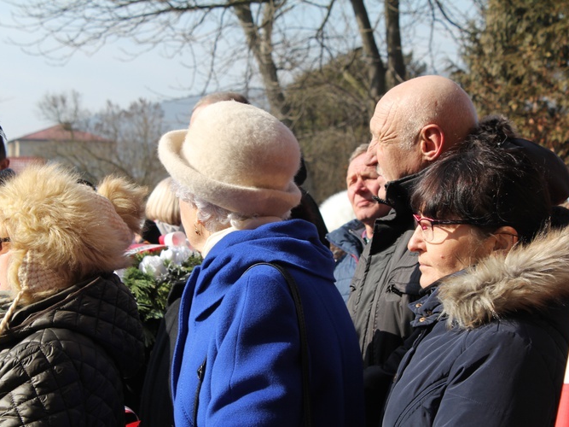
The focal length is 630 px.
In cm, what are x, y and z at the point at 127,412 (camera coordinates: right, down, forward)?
(-64, 81, 255)

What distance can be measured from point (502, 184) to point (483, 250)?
7.6 inches

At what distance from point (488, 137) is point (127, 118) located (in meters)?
26.3

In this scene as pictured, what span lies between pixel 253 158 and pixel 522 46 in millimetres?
7048

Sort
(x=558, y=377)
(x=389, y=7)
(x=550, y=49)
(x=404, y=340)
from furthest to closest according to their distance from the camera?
(x=389, y=7) > (x=550, y=49) > (x=404, y=340) > (x=558, y=377)

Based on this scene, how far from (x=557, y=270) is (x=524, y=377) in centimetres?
30

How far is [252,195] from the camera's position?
6.33 feet

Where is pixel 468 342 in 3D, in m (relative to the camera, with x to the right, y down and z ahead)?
(0.47, 0.32, 1.58)

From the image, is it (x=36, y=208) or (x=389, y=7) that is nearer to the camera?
(x=36, y=208)

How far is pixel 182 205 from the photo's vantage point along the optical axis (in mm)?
2080

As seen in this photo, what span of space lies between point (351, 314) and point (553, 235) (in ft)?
3.73

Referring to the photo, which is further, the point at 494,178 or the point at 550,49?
the point at 550,49

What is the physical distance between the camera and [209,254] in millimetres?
1890

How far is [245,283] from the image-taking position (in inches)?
68.1

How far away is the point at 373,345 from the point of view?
237 cm

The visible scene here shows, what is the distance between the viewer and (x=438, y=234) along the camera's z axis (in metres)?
1.82

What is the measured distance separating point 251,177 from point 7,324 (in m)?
0.93

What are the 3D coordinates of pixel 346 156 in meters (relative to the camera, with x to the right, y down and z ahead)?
(1.45, -1.32, 14.61)

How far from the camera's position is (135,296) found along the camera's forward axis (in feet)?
9.40

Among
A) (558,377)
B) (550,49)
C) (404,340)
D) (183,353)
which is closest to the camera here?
(558,377)

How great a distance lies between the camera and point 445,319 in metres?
1.75

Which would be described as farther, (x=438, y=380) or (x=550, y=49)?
(x=550, y=49)

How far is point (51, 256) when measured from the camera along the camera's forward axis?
83.1 inches
